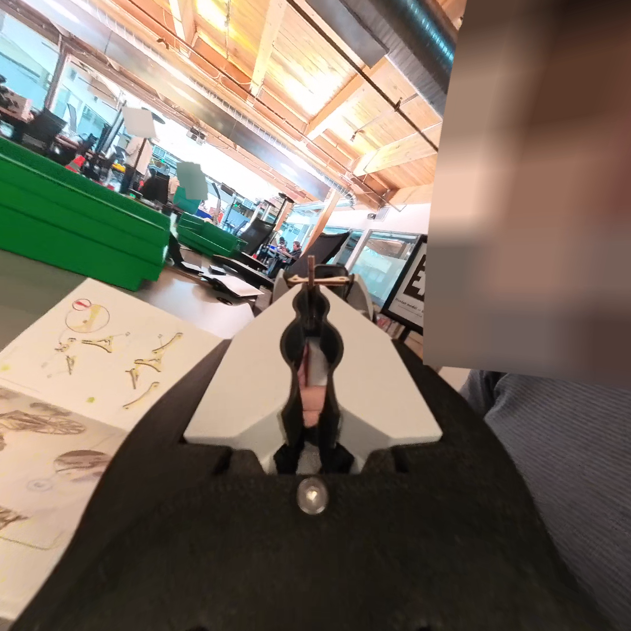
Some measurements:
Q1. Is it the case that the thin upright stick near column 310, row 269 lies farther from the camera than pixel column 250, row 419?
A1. yes

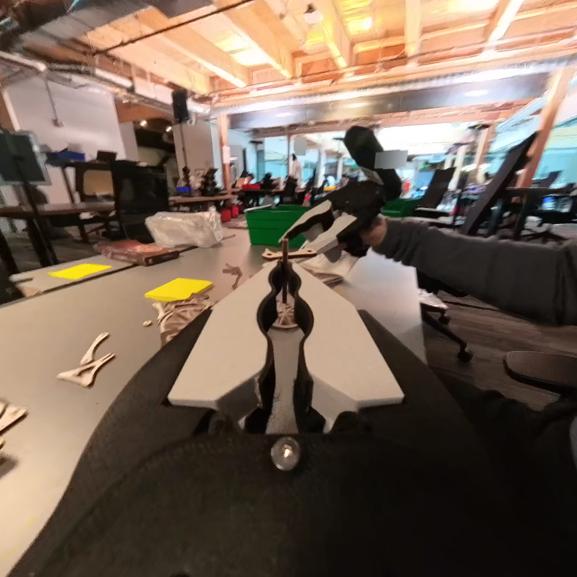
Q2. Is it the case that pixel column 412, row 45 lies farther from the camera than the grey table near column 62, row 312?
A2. yes

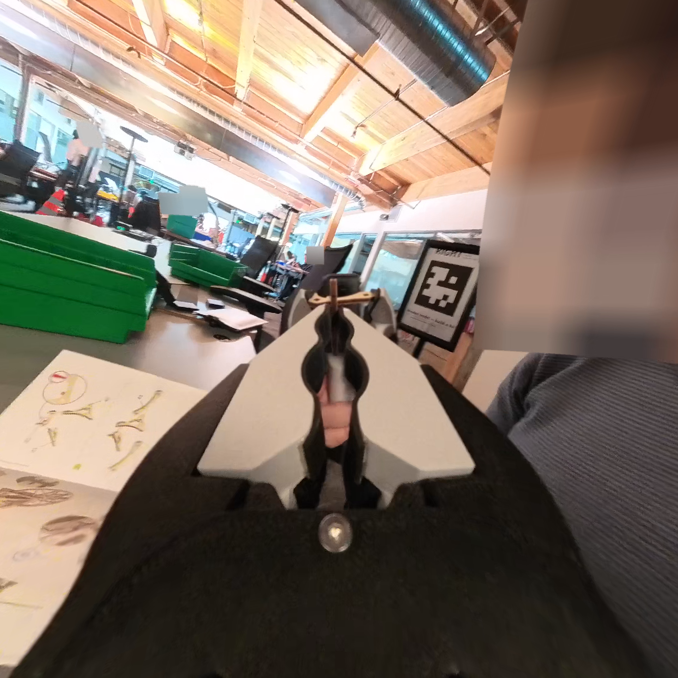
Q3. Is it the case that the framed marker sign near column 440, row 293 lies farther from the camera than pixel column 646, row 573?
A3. yes

